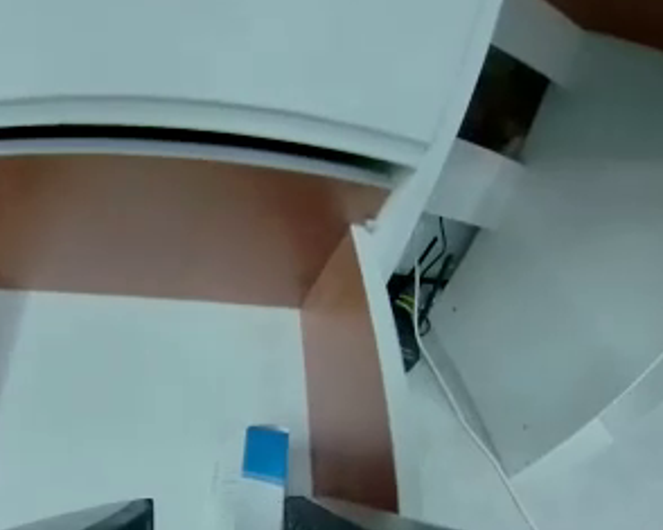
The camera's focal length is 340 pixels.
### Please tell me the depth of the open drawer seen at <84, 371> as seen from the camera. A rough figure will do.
19 centimeters

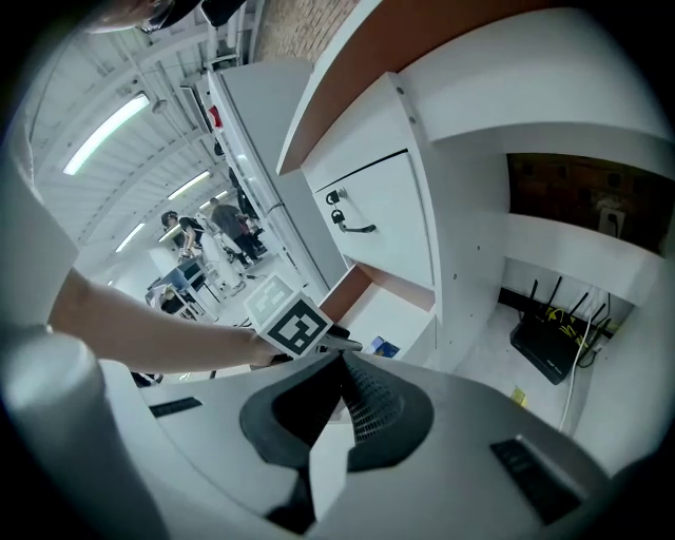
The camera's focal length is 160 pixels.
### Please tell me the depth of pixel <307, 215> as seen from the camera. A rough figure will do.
80 centimeters

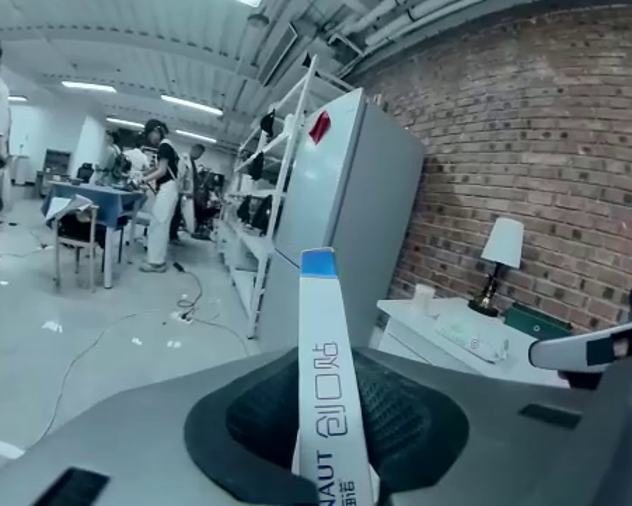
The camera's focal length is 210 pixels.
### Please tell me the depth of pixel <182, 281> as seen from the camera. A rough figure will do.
210 centimeters

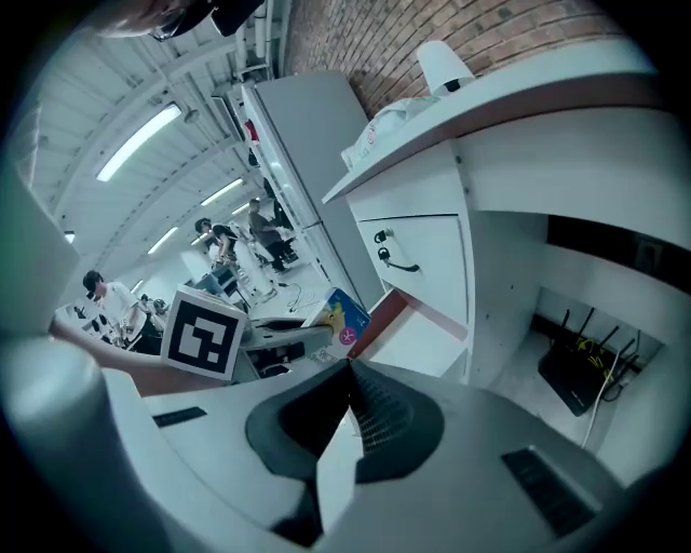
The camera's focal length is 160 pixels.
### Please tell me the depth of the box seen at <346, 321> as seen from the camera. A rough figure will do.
24 centimeters

